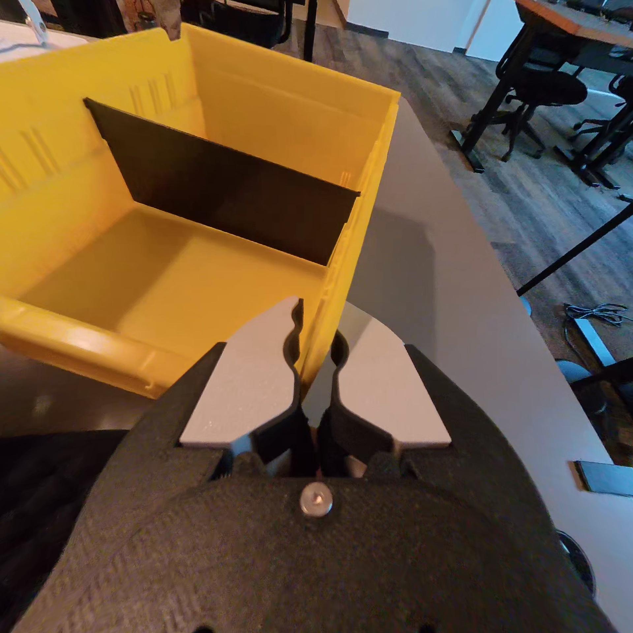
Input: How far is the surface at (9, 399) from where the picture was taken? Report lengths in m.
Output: Somewhere near 0.156 metres.
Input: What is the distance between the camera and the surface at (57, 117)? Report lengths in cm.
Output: I'd say 16.6 centimetres.
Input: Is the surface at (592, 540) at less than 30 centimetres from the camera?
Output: Yes.
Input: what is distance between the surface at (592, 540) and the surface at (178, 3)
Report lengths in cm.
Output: 458.9 centimetres
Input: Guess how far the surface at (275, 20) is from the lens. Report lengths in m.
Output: Roughly 1.384 metres from the viewpoint.
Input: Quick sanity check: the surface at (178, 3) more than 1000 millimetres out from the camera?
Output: Yes.
